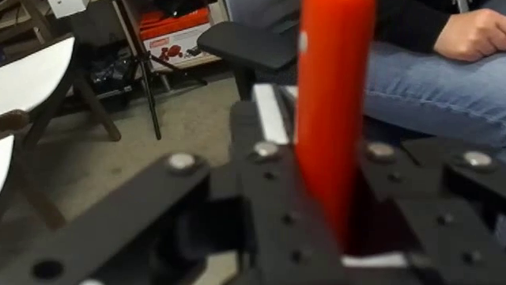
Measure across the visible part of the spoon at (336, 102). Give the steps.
Real size ≈ 1.3 cm
Endpoints: (296, 99), (363, 104)
Size in the image = √((363 − 296)² + (104 − 99)²) = 67 px
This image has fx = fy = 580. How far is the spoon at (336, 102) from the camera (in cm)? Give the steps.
Distance from the camera = focal length × real size ÷ size in the image = 580 × 1.3 ÷ 67 = 11.3 cm
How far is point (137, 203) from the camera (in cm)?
10.6
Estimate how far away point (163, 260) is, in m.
0.118
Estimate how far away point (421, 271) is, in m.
0.093
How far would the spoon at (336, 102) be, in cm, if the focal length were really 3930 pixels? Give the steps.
Distance from the camera = focal length × real size ÷ size in the image = 3930 × 1.3 ÷ 67 = 76.3 cm
